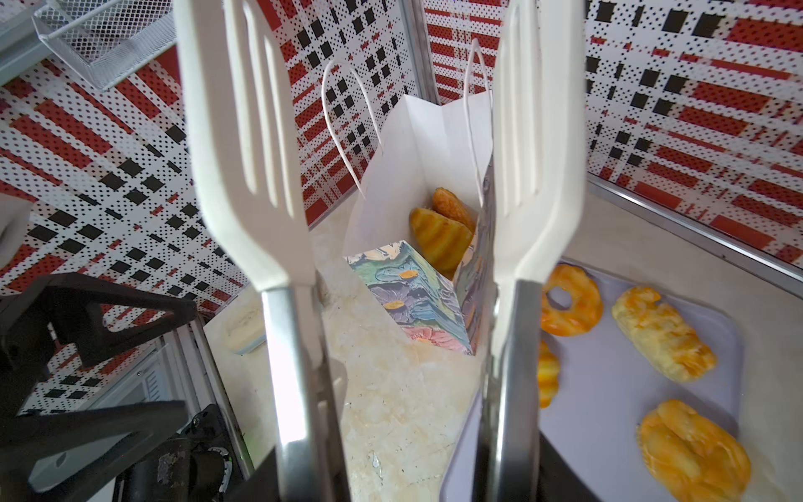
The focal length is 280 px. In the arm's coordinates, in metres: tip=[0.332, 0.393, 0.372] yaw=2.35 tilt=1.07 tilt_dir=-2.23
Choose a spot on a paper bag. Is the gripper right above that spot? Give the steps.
Paper bag: pixel (413, 287)
Where the gripper would land: (465, 434)
Error right in the picture ≈ -0.026 m
Error up in the picture ≈ 0.114 m
Picture right, in the arm's axes = (cos(yaw), sin(yaw)) = (cos(2.35), sin(2.35)) = (-0.703, 0.711)
Picture up, in the arm's axes = (-sin(yaw), cos(yaw)) = (-0.711, -0.703)
Move = error right × picture right + error up × picture up = -0.026 × (-0.703, 0.711) + 0.114 × (-0.711, -0.703) = (-0.063, -0.099) m
Target = tip + move = (0.332, 0.393) + (-0.063, -0.099) = (0.269, 0.294) m
Length of the move = √((-0.063)² + (-0.099)²) = 0.117 m
Lined up (within 0.02 m)? 0.117 ≥ 0.02, so no
